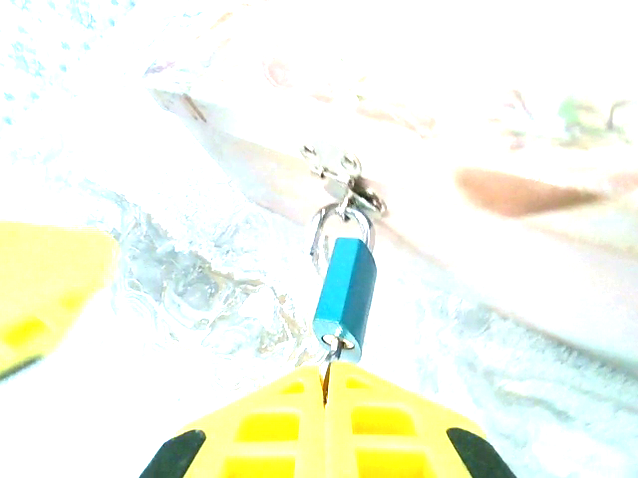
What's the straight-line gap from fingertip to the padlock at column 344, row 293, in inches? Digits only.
0.9
